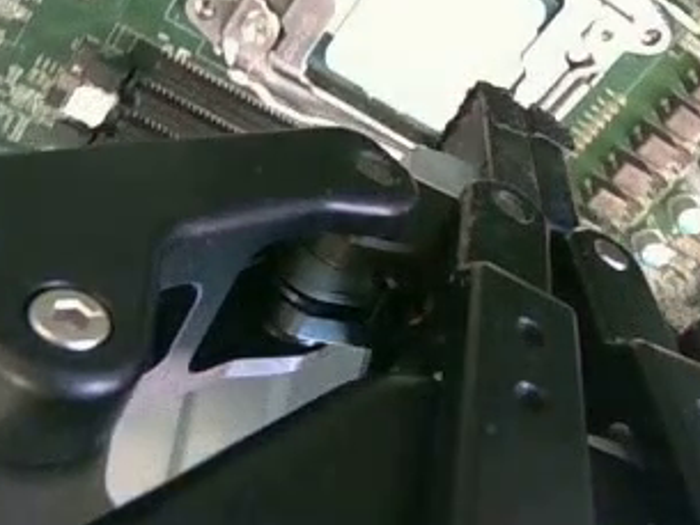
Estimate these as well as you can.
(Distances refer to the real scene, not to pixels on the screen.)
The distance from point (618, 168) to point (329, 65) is 0.08 meters.
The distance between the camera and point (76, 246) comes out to 0.08 meters.
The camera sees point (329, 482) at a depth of 0.07 meters.
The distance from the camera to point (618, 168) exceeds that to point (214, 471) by 0.17 meters.
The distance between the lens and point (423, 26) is 0.21 meters.
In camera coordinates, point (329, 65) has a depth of 0.22 meters.
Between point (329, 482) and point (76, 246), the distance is 0.03 meters.
